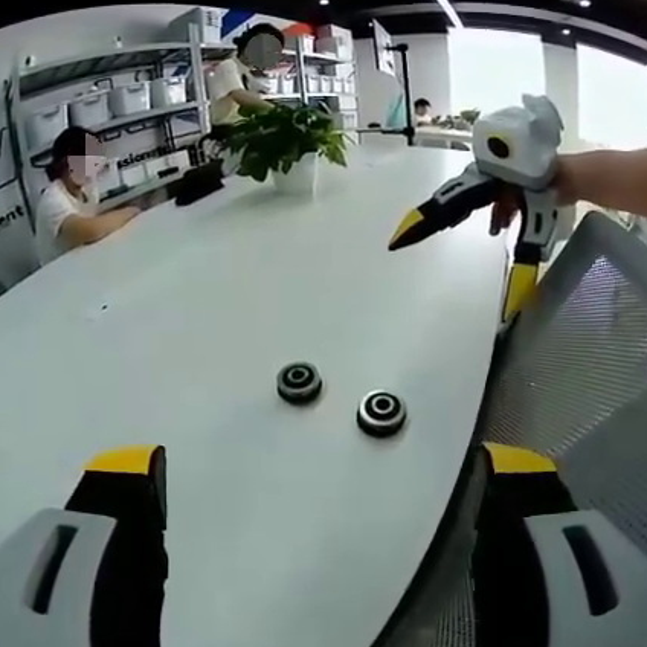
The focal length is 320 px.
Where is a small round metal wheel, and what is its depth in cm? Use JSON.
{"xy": [380, 415], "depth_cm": 26.3}
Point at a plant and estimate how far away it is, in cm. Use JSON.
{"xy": [272, 138], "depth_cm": 78.4}
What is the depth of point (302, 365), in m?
0.317
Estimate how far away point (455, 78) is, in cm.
399.2
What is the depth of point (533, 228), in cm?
24.1
